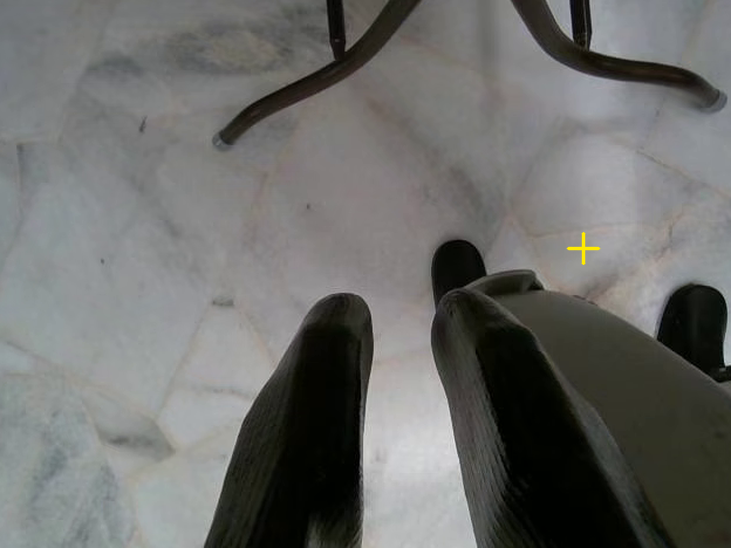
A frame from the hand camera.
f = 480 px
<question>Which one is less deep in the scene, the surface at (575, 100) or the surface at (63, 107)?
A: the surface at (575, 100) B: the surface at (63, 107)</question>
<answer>A: the surface at (575, 100)</answer>
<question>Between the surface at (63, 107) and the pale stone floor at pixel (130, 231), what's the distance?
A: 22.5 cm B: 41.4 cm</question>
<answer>A: 22.5 cm</answer>
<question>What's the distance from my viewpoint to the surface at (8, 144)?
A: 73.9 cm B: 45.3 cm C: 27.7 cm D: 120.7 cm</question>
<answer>A: 73.9 cm</answer>
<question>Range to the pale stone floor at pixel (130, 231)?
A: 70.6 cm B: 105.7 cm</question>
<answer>A: 70.6 cm</answer>
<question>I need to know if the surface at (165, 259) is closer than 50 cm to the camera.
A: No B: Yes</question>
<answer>A: No</answer>
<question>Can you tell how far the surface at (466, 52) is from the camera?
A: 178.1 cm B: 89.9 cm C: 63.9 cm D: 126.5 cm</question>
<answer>C: 63.9 cm</answer>
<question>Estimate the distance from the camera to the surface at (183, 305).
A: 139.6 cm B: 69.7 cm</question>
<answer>B: 69.7 cm</answer>
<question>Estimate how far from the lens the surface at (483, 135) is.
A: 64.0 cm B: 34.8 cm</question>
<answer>A: 64.0 cm</answer>
